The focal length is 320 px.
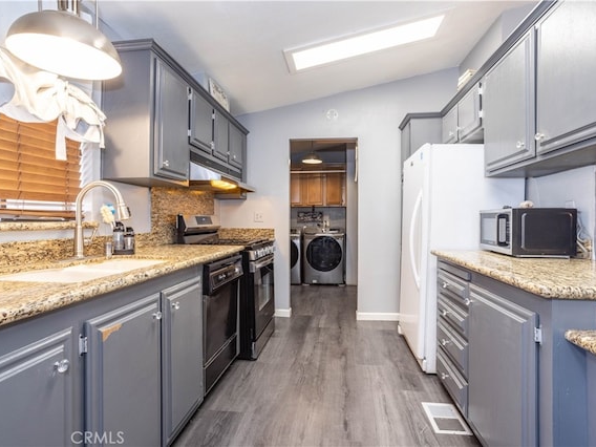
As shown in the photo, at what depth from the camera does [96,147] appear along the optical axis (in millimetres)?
1878

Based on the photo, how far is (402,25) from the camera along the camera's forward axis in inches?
98.2

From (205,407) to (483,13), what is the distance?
345cm

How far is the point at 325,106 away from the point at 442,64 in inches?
50.6

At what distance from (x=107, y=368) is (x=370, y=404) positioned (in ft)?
5.00

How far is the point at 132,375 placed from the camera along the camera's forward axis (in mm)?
1216

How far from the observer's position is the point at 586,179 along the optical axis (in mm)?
1795

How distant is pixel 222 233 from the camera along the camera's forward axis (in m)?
3.76

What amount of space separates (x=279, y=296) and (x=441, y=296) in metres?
2.02

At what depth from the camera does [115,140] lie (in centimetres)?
189

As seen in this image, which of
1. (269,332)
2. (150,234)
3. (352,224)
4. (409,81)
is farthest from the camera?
(352,224)

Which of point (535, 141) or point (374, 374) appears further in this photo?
point (374, 374)

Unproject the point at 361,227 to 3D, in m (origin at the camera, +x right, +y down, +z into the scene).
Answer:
(0.73, 0.04, 3.64)

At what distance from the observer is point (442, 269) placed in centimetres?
212

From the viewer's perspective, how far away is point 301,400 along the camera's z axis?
6.46 feet

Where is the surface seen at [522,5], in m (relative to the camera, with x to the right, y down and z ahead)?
(1.71, -1.66, 2.42)

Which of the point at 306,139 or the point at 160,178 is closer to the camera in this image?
the point at 160,178

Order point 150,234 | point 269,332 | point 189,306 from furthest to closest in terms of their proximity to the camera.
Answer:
point 269,332 → point 150,234 → point 189,306

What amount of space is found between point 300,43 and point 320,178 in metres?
3.39

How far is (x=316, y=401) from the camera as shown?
1.96 meters

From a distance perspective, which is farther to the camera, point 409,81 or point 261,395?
point 409,81

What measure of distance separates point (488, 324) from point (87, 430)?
5.22 feet

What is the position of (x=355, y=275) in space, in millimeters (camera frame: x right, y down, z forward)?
(995, 905, 5511)
